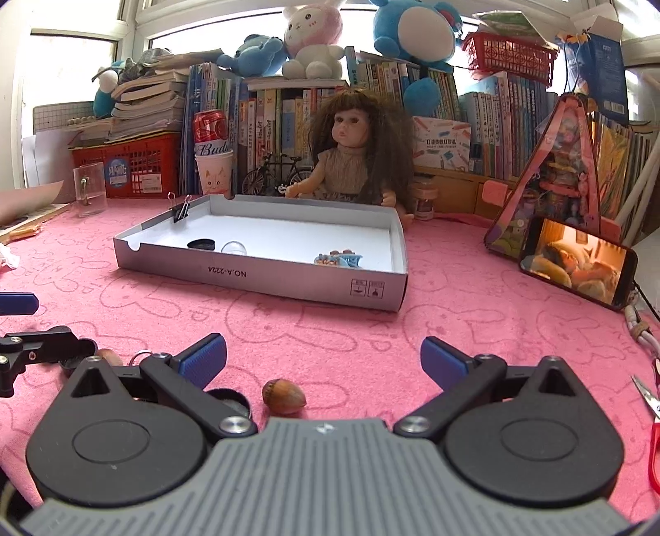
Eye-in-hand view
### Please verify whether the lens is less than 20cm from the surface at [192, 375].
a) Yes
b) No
a

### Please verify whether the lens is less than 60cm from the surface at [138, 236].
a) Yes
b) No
a

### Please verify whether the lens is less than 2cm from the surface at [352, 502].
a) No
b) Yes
a

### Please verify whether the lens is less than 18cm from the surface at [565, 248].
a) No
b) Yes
a

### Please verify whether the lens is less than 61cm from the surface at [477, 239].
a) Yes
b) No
a

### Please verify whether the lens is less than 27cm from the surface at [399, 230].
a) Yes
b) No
b

